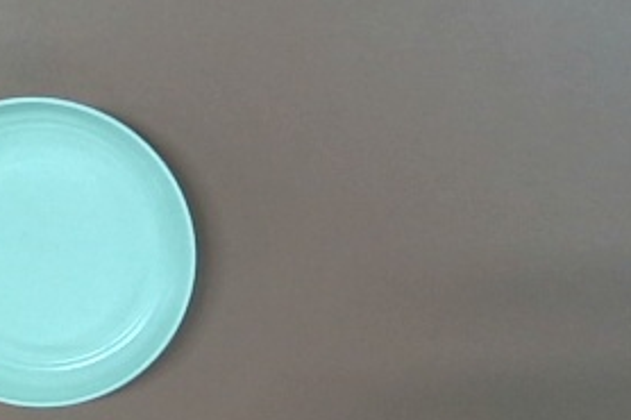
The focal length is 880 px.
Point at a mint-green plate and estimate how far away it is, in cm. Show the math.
Pixel: (37, 239)
Endpoints: (37, 98), (37, 405)
Apparent size = 405 − 98 = 307 px
Actual size ≈ 19.8 cm
Depth = focal length × actual size / apparent size = 880 × 19.8 / 307 = 56.8 cm
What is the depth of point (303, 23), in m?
0.55
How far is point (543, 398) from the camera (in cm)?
59.3
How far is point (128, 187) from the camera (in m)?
0.56
